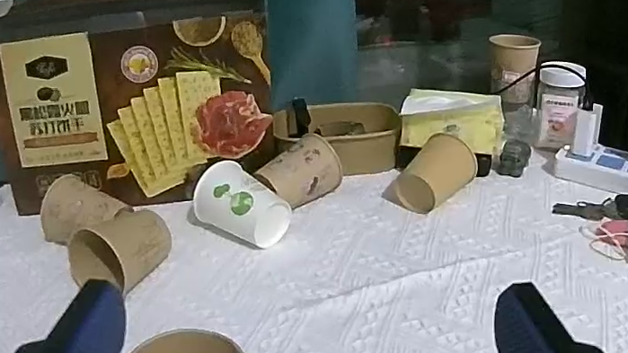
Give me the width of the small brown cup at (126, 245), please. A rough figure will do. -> Approx. 6 cm.
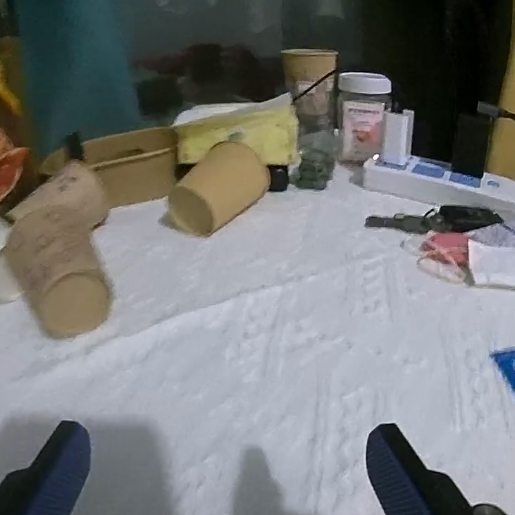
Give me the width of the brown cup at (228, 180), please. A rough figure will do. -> Approx. 6 cm.
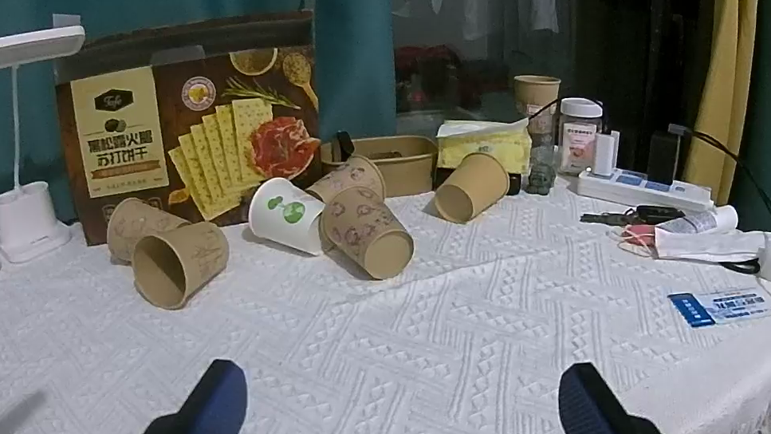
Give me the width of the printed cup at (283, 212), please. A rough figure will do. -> Approx. 6 cm.
